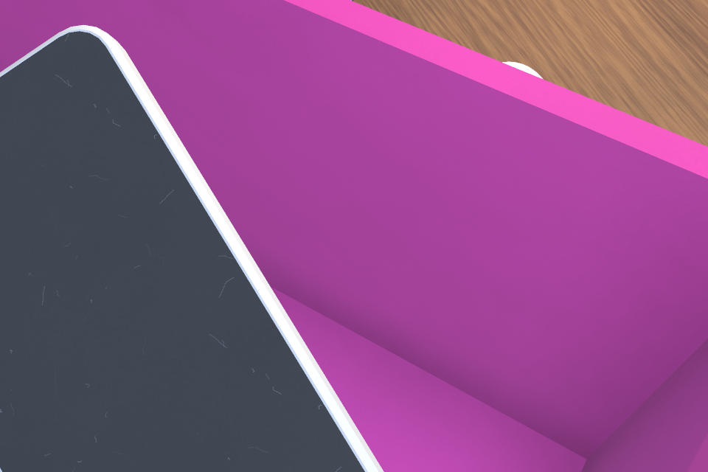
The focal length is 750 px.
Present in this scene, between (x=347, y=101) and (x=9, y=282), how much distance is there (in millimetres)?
87

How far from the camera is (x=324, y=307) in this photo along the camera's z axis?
30.4 cm

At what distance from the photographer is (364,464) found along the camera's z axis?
147 mm

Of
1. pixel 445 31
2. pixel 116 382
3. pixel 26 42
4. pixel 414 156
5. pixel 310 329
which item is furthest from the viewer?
pixel 445 31

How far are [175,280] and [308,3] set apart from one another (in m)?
0.07

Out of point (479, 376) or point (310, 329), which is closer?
point (479, 376)

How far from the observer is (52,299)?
15.8cm

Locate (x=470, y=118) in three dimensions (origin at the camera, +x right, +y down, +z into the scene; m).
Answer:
(0.026, -0.026, 0.165)

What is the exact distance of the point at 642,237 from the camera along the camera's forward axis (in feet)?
0.54

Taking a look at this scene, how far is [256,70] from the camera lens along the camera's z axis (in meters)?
0.20

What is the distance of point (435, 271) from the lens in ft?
0.75

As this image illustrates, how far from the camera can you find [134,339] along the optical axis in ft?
0.51

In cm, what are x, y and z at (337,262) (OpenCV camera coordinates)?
(-0.6, 0.9, 26.3)

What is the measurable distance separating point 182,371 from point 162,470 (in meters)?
0.02

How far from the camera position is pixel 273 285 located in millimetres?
316

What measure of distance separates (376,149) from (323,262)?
0.08 meters

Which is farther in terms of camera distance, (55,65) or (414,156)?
(414,156)

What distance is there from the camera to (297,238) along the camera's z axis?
0.870ft

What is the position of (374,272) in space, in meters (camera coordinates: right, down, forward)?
(0.007, 0.012, 0.253)

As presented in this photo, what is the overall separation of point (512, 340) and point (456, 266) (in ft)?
0.12

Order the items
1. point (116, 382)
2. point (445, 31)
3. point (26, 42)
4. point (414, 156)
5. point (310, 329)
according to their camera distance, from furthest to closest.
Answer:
point (445, 31) > point (310, 329) > point (26, 42) > point (414, 156) > point (116, 382)

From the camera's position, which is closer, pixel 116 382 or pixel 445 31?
pixel 116 382

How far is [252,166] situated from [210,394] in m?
0.10
